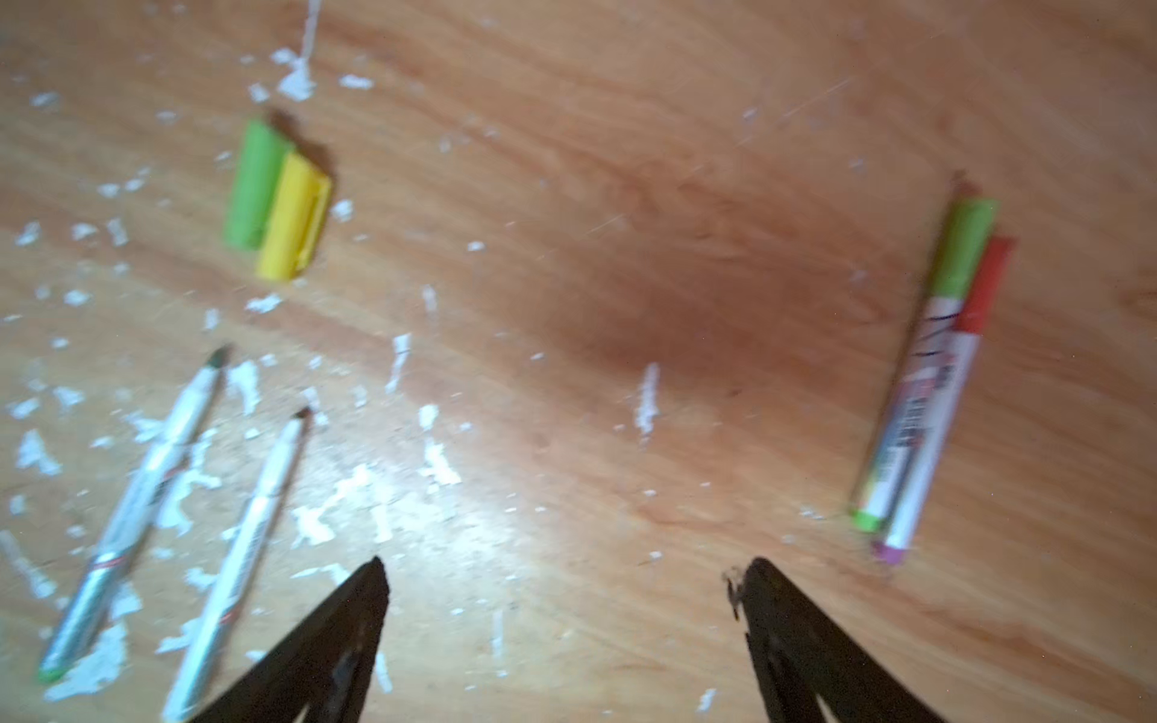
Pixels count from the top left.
Starting from the middle of the photo, should the arm slide left or right to touch the green cap at (267, 146)?
Answer:
left
To spot the green cap at (267, 146) near the beginning of an edge-to-edge sweep of the photo, should the sweep begin at the right or left edge?
Answer:
left
